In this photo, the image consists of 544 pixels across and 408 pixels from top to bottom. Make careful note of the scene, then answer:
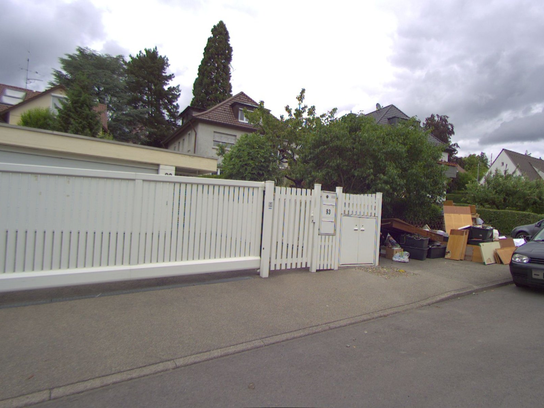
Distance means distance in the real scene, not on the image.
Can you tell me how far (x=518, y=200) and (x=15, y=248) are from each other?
1051 inches

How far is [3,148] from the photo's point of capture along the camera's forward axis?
928cm

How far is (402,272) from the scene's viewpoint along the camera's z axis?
719 centimetres

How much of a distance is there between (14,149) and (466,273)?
469 inches

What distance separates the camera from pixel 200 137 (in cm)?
2743

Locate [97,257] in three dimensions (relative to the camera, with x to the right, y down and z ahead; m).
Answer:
(-2.48, 0.74, 4.85)

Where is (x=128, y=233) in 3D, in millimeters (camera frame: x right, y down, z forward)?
(-2137, 417, 5073)

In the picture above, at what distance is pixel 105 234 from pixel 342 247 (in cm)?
462

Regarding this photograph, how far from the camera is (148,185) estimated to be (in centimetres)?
523

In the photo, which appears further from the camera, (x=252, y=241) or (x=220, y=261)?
(x=252, y=241)

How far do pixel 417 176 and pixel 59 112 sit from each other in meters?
16.5

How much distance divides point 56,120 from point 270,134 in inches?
419

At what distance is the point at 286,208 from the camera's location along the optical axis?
6.38 m

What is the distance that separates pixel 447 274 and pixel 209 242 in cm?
514

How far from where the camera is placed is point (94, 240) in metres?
4.86

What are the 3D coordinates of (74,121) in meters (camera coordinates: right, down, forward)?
(-9.63, -3.85, 16.73)

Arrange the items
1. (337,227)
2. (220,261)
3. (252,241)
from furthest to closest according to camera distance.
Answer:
(337,227), (252,241), (220,261)

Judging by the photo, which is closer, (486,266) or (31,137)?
(486,266)

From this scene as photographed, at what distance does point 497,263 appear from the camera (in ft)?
28.6

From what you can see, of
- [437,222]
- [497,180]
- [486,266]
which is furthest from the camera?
[497,180]

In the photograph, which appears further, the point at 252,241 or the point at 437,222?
the point at 437,222

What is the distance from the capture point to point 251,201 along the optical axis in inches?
244

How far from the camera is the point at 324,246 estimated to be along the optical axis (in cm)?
694
